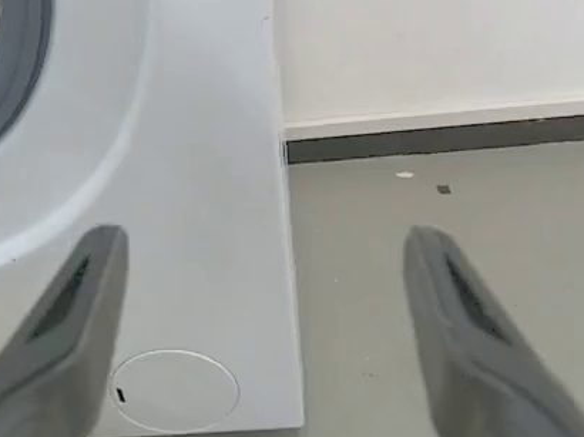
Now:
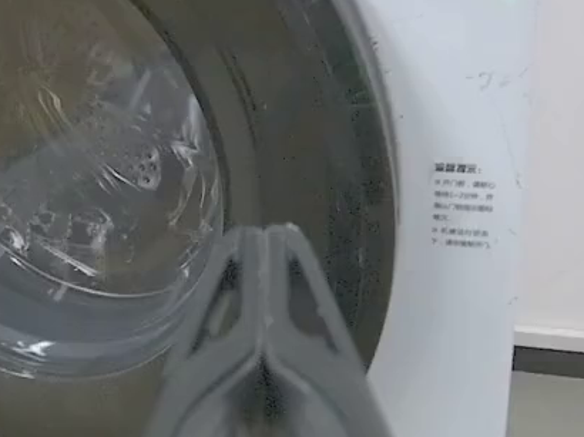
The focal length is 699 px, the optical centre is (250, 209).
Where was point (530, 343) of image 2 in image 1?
[325, 133]
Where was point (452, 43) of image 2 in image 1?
out of view
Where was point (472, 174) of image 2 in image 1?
out of view
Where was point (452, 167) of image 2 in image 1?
out of view
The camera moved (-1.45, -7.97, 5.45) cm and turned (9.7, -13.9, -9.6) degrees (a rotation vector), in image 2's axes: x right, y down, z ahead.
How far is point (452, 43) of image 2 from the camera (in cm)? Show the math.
Match in image 1: out of view, so can't triangulate
Estimated depth ~ 32.4 cm
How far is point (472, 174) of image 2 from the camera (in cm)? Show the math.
Match in image 1: out of view, so can't triangulate
Estimated depth ~ 34.6 cm
